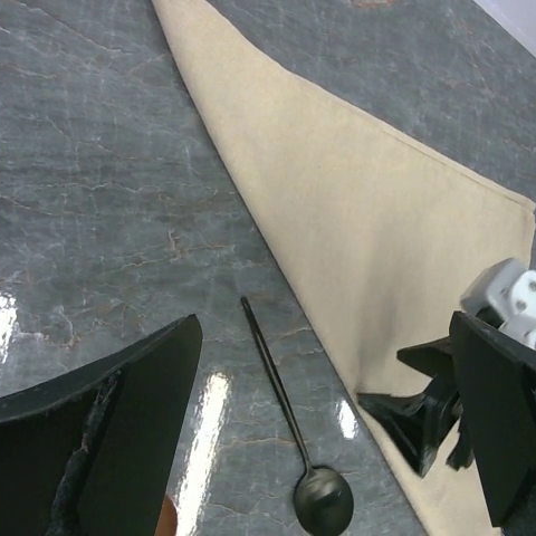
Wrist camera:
| sideways offset of the beige napkin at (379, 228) from fingertips | Right by 2.0 inches |
| fingertip distance (the black spoon) | 10.7 inches |
| lens-to-beige napkin distance | 16.5 inches |
